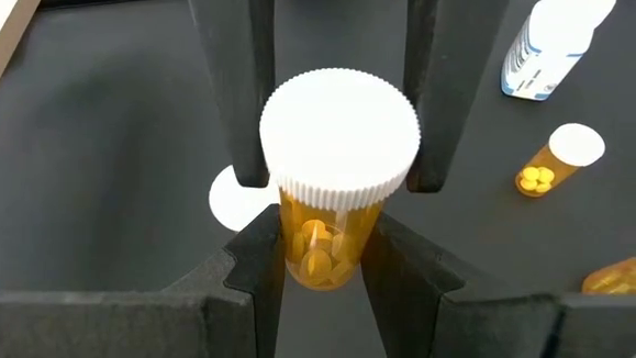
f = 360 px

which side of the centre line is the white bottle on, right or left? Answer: right
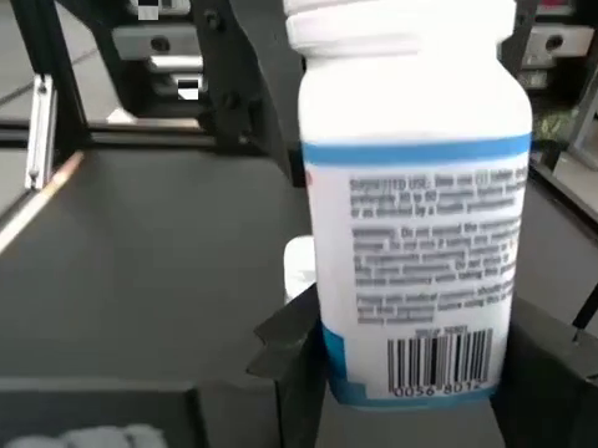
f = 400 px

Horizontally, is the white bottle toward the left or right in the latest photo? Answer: right
